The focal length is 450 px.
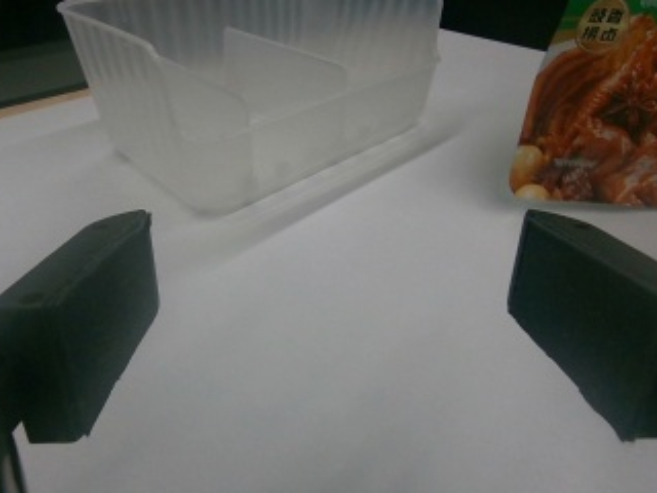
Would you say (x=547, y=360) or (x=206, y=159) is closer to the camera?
(x=547, y=360)

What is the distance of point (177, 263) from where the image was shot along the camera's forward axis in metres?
0.220

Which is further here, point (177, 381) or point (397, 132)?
point (397, 132)

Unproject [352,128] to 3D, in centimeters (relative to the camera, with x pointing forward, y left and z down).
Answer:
(29.8, -1.5, -7.9)

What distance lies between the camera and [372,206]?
10.76 inches

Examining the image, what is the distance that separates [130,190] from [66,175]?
1.93 inches

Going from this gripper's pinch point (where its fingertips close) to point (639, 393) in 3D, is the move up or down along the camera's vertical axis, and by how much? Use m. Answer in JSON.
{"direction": "down", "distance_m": 0.027}

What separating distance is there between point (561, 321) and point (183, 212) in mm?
217

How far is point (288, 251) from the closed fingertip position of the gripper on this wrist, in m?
0.127

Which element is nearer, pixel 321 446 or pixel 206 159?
pixel 321 446

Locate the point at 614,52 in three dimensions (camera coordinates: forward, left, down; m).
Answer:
(0.245, -0.153, -0.104)

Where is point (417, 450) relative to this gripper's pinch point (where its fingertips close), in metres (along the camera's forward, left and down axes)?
(0.044, -0.031, 0.074)

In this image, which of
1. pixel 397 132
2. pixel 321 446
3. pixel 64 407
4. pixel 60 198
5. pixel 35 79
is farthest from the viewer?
pixel 35 79

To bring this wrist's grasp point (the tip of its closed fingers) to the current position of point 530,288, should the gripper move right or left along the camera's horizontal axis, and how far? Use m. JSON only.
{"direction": "right", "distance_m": 0.040}

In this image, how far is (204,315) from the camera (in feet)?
0.636

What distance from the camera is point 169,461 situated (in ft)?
0.466

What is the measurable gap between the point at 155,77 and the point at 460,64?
17.03 inches

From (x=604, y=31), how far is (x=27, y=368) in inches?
11.46

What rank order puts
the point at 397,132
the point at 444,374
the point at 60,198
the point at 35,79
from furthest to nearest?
the point at 35,79
the point at 397,132
the point at 60,198
the point at 444,374

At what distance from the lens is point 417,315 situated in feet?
0.668

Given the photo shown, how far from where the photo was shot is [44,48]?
1466 mm

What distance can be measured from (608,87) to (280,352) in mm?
230

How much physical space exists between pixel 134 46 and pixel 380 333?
0.177 meters

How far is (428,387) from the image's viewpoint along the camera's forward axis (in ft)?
0.569

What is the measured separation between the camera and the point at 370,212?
26.8 cm

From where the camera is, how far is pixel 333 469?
14.5 cm

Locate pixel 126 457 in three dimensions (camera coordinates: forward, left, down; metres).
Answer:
(0.142, 0.066, 0.069)
